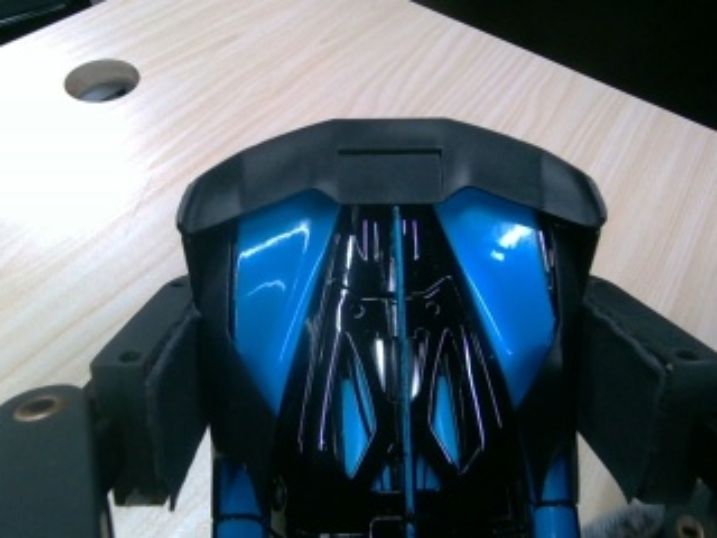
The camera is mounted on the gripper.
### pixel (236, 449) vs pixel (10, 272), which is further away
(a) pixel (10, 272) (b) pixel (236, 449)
a

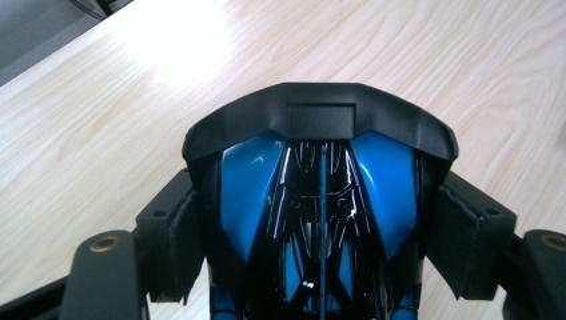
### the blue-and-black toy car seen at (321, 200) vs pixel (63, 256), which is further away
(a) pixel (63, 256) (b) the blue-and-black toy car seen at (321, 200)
a

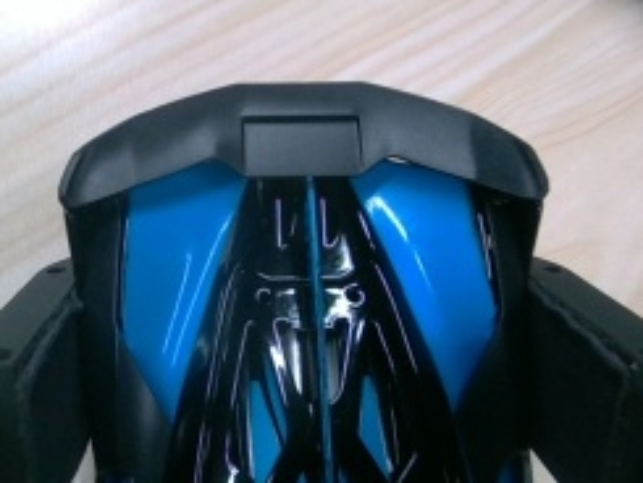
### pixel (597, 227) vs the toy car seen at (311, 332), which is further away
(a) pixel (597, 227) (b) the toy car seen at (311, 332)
a

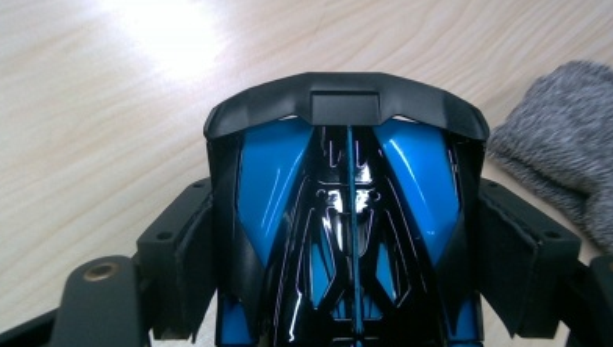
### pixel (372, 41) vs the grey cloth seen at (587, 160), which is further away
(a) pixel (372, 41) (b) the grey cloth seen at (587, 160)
a

